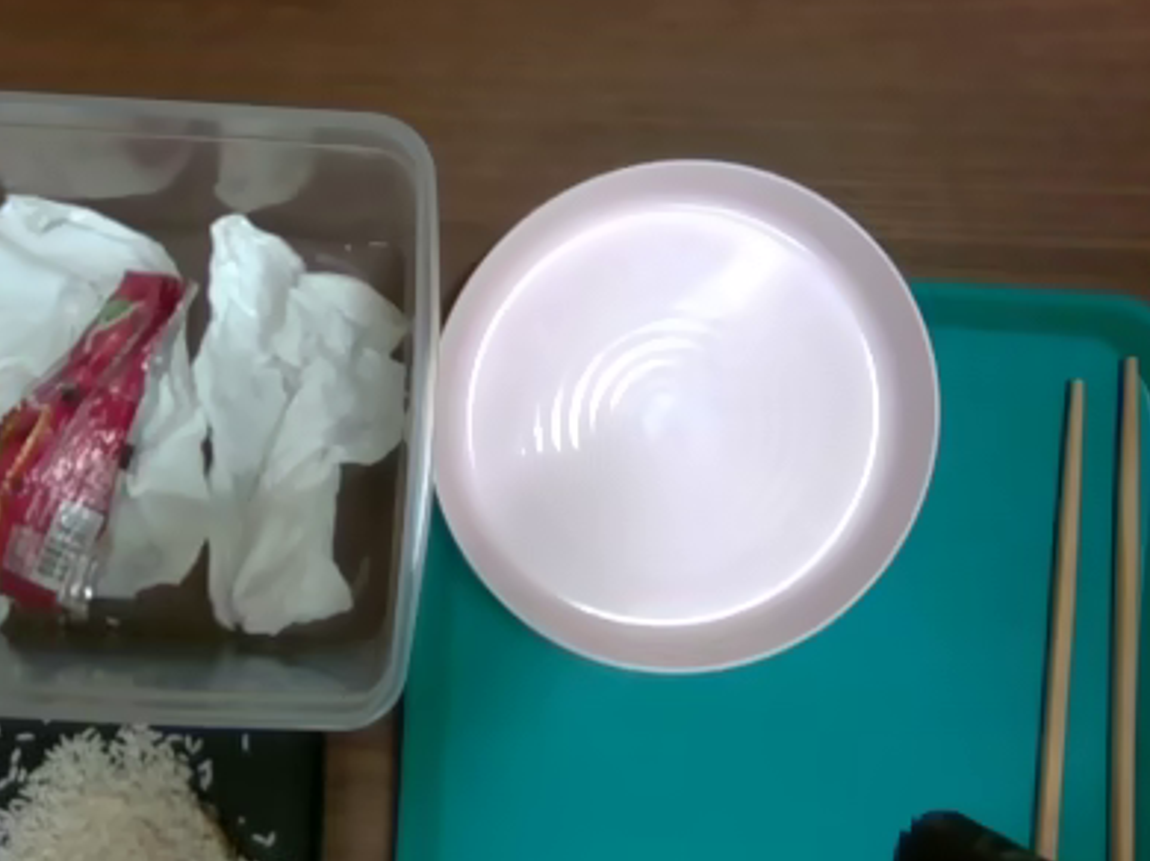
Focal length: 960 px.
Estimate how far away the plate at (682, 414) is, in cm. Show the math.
Real size ~ 18.8 cm
Opposite edges: (687, 163), (687, 670)
Size in pixels = 670 - 163 = 507 px
Depth = focal length * real size / size in pixels = 960 * 18.8 / 507 = 35.6 cm
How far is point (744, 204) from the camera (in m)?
0.354
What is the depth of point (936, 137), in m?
0.380
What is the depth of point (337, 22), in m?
0.384
